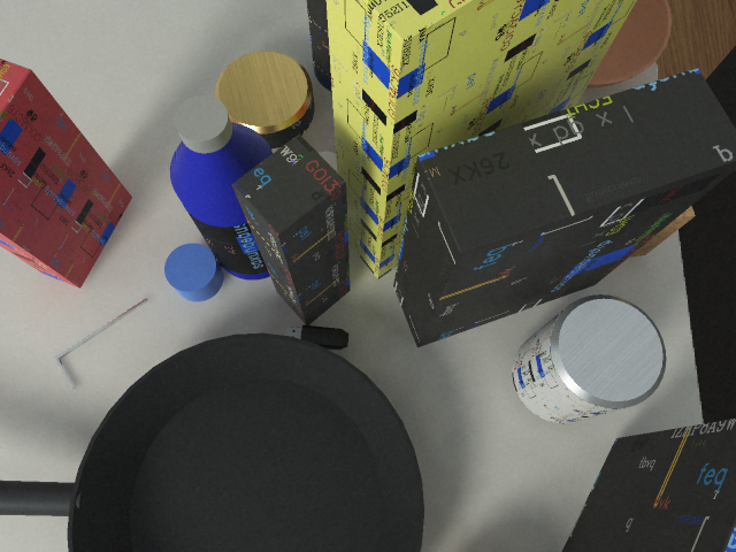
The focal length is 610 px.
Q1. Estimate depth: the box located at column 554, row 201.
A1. ~29.9 centimeters

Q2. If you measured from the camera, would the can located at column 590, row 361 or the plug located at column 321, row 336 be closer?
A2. The can

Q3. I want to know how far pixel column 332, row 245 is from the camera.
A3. ~38.9 centimeters

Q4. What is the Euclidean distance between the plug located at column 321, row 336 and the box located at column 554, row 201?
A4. ~24.5 centimeters

